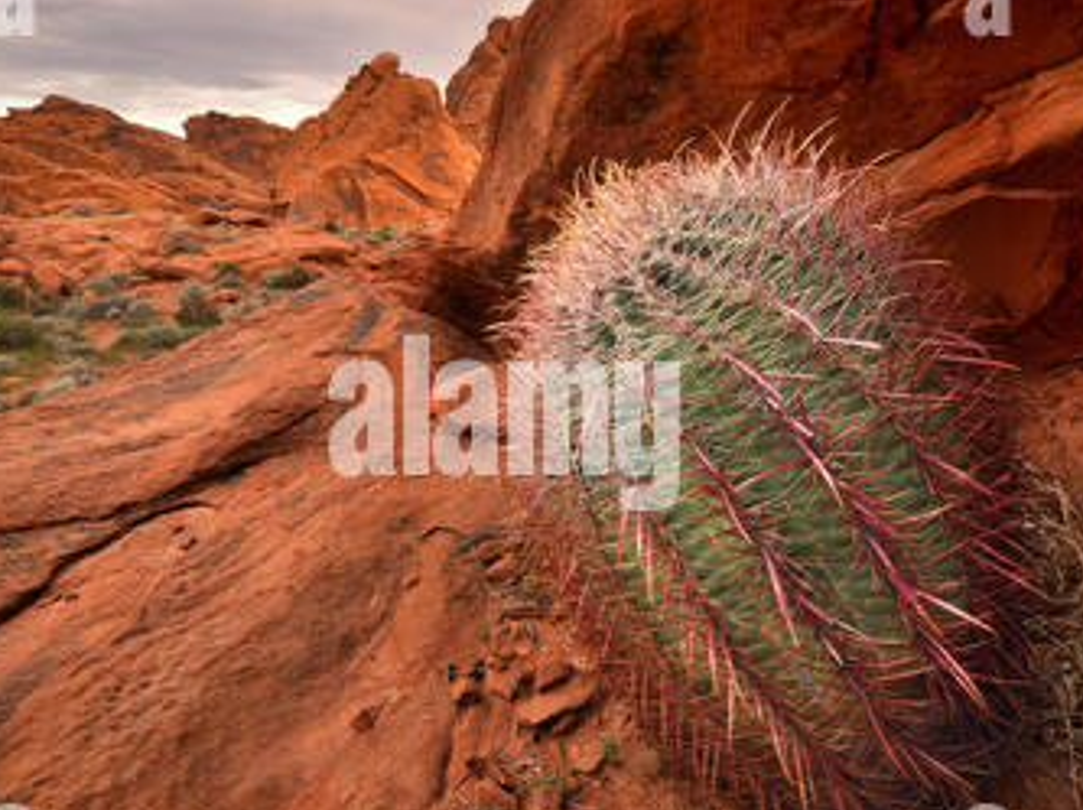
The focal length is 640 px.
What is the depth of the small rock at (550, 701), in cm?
185.1
